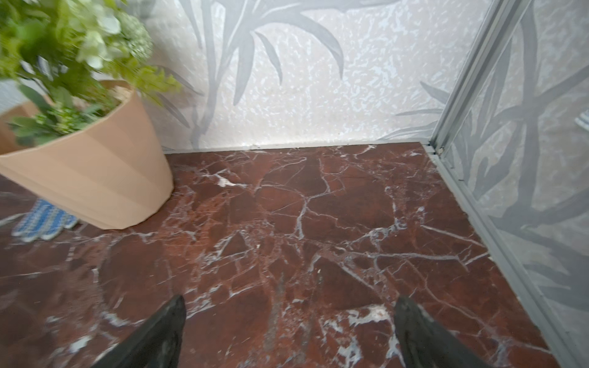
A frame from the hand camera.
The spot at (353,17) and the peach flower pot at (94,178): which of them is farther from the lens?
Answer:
The spot at (353,17) is more distant.
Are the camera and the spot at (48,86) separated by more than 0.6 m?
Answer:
No.
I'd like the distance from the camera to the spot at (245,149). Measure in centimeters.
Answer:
It's roughly 51.7 cm from the lens.
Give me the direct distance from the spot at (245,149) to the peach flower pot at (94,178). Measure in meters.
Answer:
It comes to 0.292 m.
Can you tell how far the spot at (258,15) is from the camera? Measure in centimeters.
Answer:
The spot at (258,15) sits about 36.8 cm away.
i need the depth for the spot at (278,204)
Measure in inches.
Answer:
Roughly 15.4 in.
